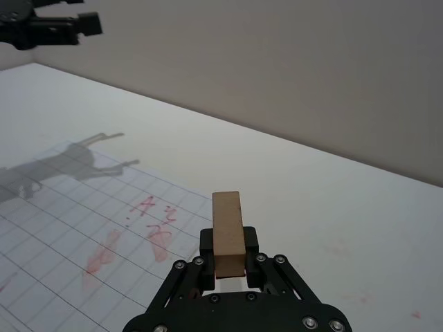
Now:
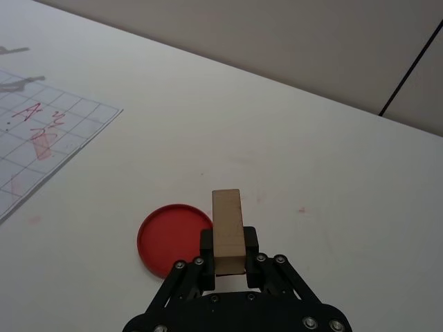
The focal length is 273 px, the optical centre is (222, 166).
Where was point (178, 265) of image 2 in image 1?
on the gripper
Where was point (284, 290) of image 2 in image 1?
on the gripper
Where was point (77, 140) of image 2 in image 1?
[190, 240]
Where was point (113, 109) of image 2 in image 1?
hidden
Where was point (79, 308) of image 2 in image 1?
out of view
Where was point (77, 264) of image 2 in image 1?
out of view
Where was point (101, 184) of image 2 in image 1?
hidden
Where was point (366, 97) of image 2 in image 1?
out of view
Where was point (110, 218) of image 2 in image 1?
hidden
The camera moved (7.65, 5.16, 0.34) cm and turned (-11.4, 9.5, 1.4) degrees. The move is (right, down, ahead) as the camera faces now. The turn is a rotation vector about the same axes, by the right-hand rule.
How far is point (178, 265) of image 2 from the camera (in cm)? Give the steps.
Same point in image 1: it moves with the camera, so can't triangulate
Depth ≈ 14.6 cm
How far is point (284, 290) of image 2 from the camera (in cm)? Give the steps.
Same point in image 1: it moves with the camera, so can't triangulate
Depth ≈ 12.3 cm
